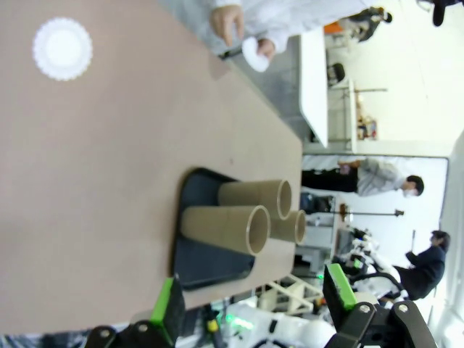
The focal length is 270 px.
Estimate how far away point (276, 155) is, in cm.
92.3
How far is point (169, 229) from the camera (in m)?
0.490
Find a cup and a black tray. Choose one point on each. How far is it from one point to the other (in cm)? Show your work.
Cup: at (237, 228), depth ≈ 43.7 cm
Black tray: at (201, 264), depth ≈ 57.1 cm
Gap in the image plane ≈ 13.4 cm
Depth gap = 57.1 − 43.7 = 13.4 cm
Straight-line distance = √(gap in the image plane² + depth gap²) = √(13.4² + 13.4²) = 19.0 cm
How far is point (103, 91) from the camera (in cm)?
36.2
